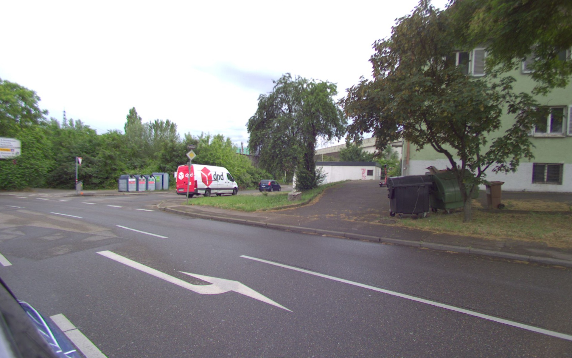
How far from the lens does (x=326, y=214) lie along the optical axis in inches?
469

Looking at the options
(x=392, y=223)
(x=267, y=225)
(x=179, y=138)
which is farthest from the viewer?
(x=179, y=138)

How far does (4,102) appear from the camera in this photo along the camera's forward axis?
1069 inches

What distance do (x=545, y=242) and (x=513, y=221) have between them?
1968 millimetres

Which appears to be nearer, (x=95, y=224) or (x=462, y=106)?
(x=462, y=106)

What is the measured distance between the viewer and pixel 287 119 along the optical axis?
54.9ft

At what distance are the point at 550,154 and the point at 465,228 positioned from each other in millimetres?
9204

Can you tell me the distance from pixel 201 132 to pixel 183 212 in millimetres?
35423

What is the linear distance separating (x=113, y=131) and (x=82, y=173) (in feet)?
31.9

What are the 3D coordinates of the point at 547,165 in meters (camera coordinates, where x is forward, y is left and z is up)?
(13.84, -12.40, 0.57)

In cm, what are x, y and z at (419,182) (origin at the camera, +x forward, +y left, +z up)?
(974, -452, -15)

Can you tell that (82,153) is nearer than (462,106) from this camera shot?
No

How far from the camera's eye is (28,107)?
3098 cm

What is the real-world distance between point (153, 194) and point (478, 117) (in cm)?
2758

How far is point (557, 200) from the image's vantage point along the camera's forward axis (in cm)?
1143

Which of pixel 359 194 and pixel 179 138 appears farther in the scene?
pixel 179 138

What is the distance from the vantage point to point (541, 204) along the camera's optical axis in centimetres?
1036

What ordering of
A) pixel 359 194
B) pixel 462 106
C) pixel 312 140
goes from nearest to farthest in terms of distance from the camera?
1. pixel 462 106
2. pixel 359 194
3. pixel 312 140

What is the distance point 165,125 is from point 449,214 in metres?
40.8

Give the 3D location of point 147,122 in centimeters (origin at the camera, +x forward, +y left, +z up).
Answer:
(4418, 1993, 797)

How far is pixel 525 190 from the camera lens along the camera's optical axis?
14027mm

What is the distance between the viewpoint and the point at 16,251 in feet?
20.9

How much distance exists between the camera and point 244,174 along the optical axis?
151 feet
